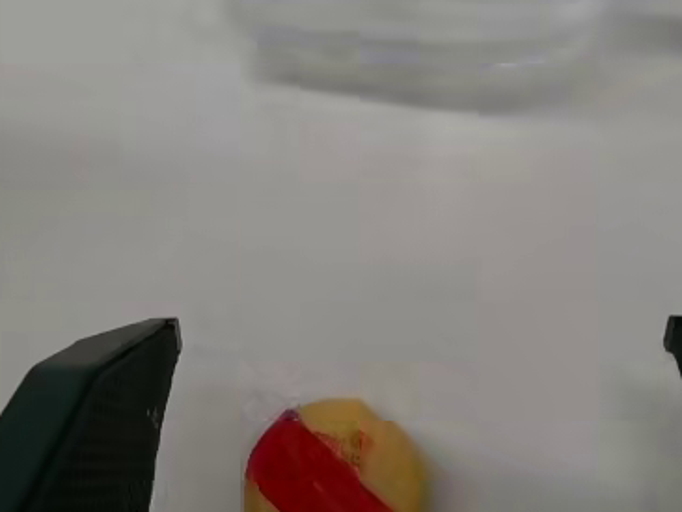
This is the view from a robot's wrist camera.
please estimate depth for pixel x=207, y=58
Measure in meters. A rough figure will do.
Looks like 0.17 m.
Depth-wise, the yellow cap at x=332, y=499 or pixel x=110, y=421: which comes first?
Going with pixel x=110, y=421.
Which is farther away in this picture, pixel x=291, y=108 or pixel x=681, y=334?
Looks like pixel x=291, y=108.
